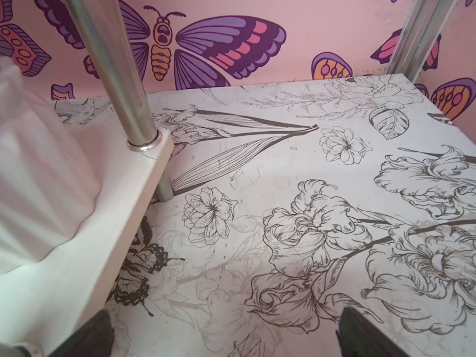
gripper has to go right for the white pot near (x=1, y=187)?
Options: No | Yes
=> No
Whether the metal leg near (x=163, y=191) is to the gripper's right.
Options: Yes | No
=> No
Tell me the distance from the viewpoint to the metal leg near (x=163, y=191).
Options: 6 inches | 9 inches | 3 inches | 16 inches
=> 9 inches
